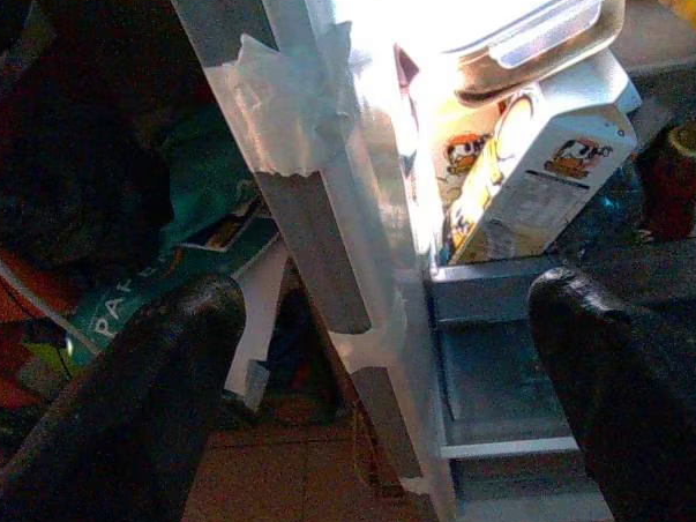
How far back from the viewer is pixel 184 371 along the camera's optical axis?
0.072 metres

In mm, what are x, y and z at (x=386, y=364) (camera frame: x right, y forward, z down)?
(21, 252, 56)

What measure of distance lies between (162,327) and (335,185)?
0.324 feet

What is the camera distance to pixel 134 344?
68 mm

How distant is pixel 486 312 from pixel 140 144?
0.385m

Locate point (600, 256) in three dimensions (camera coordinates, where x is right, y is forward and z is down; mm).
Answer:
(205, 372, -3)

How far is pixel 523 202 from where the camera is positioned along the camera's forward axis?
34.8 centimetres

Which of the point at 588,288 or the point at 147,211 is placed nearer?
the point at 588,288

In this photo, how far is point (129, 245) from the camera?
0.462m

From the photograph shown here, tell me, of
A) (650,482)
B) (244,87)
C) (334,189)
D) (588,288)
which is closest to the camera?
(650,482)

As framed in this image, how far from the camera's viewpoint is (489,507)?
568 millimetres

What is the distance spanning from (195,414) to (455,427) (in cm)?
38.9

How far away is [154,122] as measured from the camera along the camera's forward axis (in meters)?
0.541

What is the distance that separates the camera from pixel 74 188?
420mm

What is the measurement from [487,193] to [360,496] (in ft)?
1.914

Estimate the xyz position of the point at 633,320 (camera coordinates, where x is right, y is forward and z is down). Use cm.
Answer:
(4.3, 6.8, 0.9)

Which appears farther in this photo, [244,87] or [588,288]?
[244,87]

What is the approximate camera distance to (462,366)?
459 mm

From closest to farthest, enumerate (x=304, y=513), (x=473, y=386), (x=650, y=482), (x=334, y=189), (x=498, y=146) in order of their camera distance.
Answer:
(x=650, y=482) < (x=334, y=189) < (x=498, y=146) < (x=473, y=386) < (x=304, y=513)

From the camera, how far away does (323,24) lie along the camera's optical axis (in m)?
0.133

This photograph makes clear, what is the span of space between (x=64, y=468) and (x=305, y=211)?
0.121 meters

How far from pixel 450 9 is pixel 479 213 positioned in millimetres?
151

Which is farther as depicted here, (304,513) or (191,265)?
(304,513)
